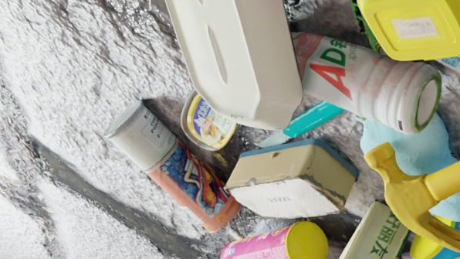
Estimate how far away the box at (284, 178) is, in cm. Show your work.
Edges: (226, 188), (358, 171)
Real span across the view ~ 16.8 cm
Apparent span = sqrt((358 - 226)**2 + (188 - 171)**2) = 133 px
Focal length ~ 710 px
Distance = focal length * real span / apparent span = 710 * 16.8 / 133 = 89.7 cm
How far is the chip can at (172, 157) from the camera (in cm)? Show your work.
Edges: (118, 116), (227, 223)
Real span across the view ~ 22.1 cm
Apparent span = sqrt((227 - 118)**2 + (223 - 116)**2) = 153 px
Distance = focal length * real span / apparent span = 710 * 22.1 / 153 = 102.6 cm
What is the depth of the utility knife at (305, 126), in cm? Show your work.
Edges: (260, 147), (333, 104)
Real span across the view ~ 9.9 cm
Apparent span = sqrt((333 - 260)**2 + (147 - 104)**2) = 85 px
Distance = focal length * real span / apparent span = 710 * 9.9 / 85 = 82.7 cm
